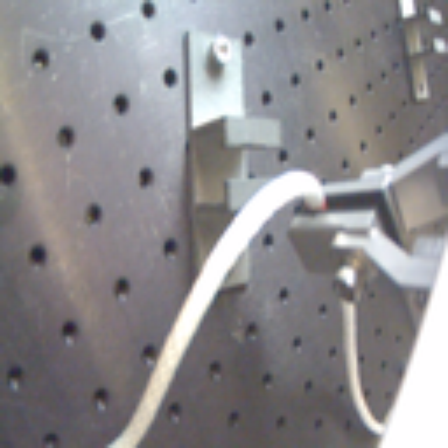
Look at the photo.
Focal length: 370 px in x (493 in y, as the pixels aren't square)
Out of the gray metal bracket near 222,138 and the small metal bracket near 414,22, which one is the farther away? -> small metal bracket
